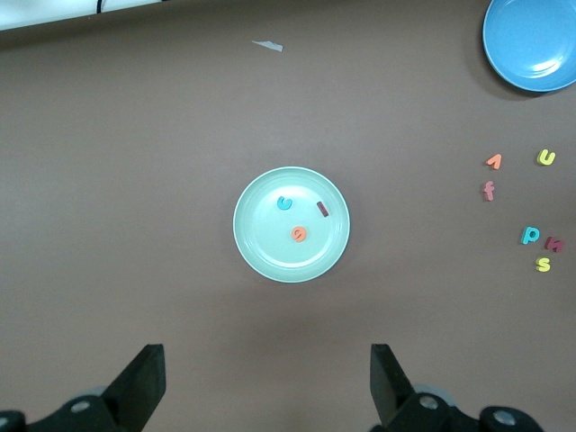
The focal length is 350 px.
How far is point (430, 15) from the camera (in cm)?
59.3
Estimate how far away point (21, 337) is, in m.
0.633
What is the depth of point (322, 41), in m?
0.598
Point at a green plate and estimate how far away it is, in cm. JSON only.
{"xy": [274, 251], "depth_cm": 61.0}
